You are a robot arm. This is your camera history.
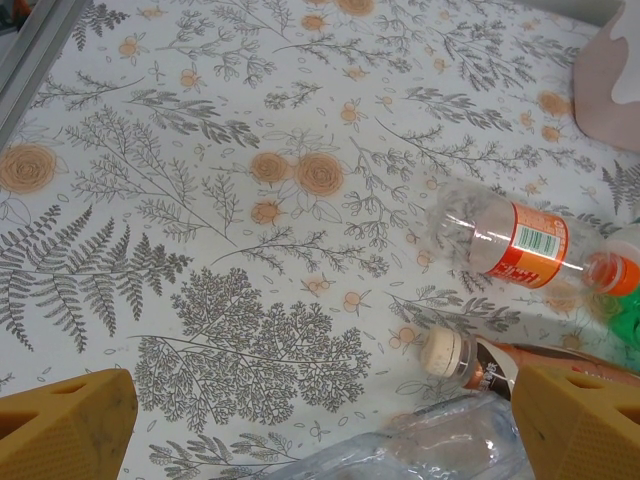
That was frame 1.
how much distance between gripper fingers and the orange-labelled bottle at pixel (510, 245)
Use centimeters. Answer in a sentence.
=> Measured at the fingertips, my distance to the orange-labelled bottle at pixel (510, 245) is 22.0 centimetres.
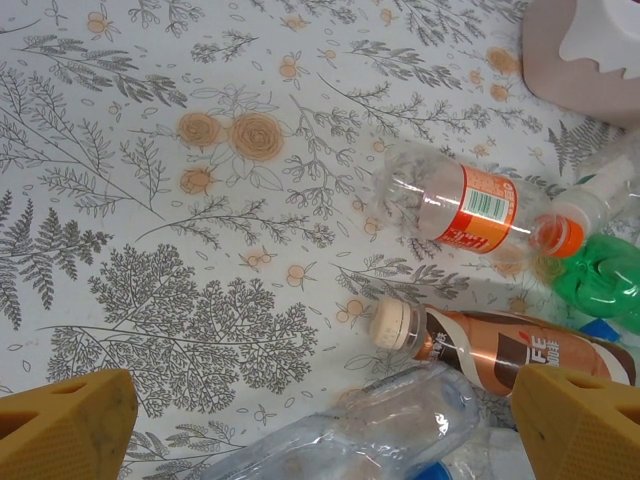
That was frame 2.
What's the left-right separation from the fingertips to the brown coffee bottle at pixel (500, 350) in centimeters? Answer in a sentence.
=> Laterally, the brown coffee bottle at pixel (500, 350) lies away from the gripper tips by 11.1 centimetres to the right.
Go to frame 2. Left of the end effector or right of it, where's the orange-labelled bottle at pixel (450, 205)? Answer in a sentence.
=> To reach the orange-labelled bottle at pixel (450, 205), the hand has to go right.
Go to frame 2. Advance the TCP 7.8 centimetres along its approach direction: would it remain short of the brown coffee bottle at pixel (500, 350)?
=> yep
